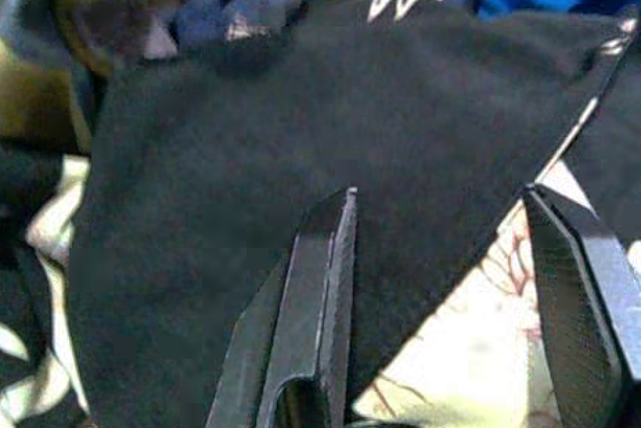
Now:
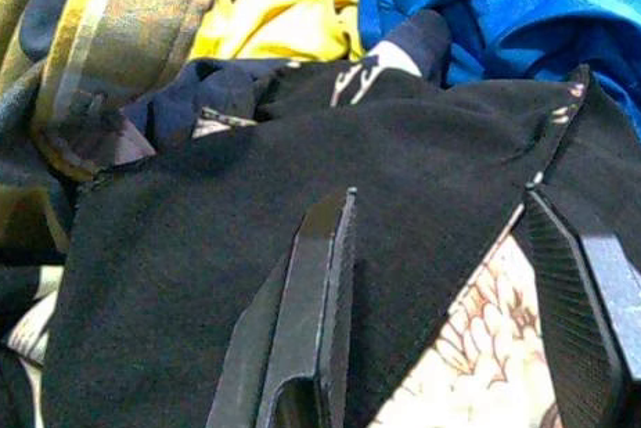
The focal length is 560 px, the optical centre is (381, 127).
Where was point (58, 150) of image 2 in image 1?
[84, 40]
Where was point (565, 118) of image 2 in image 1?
[617, 50]
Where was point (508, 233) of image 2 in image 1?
[559, 158]
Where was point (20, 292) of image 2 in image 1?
[40, 184]
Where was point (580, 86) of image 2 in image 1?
[631, 23]
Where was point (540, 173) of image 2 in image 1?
[594, 101]
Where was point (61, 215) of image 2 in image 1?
[85, 107]
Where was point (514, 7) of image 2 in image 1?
out of view
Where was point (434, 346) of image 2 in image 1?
[484, 264]
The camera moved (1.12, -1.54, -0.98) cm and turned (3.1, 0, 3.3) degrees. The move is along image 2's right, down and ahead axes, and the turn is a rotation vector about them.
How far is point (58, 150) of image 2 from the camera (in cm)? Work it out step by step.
In image 1: (84, 40)
Lens distortion: small
With the camera's turn undone = (84, 40) rotated by (-3.1, 0, -3.3) degrees = (82, 88)
Disparity in y = 88 - 150 = -62 px
Pixels from centre = 88 - 127 = -39 px
Depth = (focal length × move down - pixels from centre × move ahead) / disparity = (560 × (-1.54) - (-39) × (-0.98)) / (-62) = (-862.4 - 38.22) / (-62) = -900.62 / (-62) = 14.5 cm
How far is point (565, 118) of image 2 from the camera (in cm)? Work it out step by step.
In image 1: (617, 50)
Lens distortion: small
With the camera's turn undone = (617, 50) rotated by (-3.1, 0, -3.3) degrees = (612, 67)
Disparity in y = 67 - 118 = -51 px
Pixels from centre = 67 - 127 = -60 px
Depth = (focal length × move down - pixels from centre × move ahead) / disparity = (560 × (-1.54) - (-60) × (-0.98)) / (-51) = (-862.4 - 58.8) / (-51) = -921.2 / (-51) = 18.1 cm
